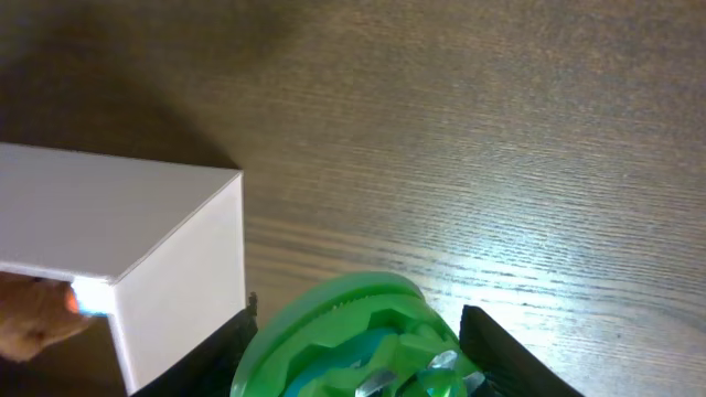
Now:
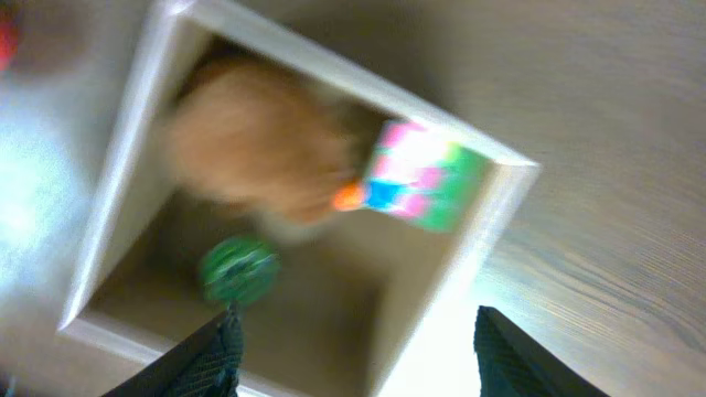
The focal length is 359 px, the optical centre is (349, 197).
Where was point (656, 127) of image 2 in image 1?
[500, 43]
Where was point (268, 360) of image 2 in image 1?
out of view
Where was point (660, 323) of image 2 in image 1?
[629, 311]
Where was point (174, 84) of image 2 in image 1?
out of view
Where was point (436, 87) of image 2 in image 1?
[158, 115]
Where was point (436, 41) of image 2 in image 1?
[122, 56]
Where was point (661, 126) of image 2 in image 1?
[507, 38]
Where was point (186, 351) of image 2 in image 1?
on the gripper
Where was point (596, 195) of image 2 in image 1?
[449, 175]
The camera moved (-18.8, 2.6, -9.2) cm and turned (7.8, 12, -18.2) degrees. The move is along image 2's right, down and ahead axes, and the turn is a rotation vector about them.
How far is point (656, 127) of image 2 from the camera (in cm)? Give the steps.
Match in image 1: (500, 43)
Lens distortion: small
Without the rotation = (500, 43) rotated by (-7.8, -12, 18.2) degrees = (443, 143)
Parallax in x = 443 − 656 = -213 px
Pixels from centre = 443 − 349 = 94 px
Depth = (focal length × move right − pixels from centre × move ahead) ÷ parallax = (359 × (-18.8) − 94 × (-9.2)) ÷ (-213) = (-6749.2 − (-864.8)) ÷ (-213) = -5884.4 ÷ (-213) = 27.6 cm
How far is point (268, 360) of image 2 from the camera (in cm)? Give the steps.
Match in image 1: out of view, so can't triangulate
Depth by eye ≈ 23.0 cm
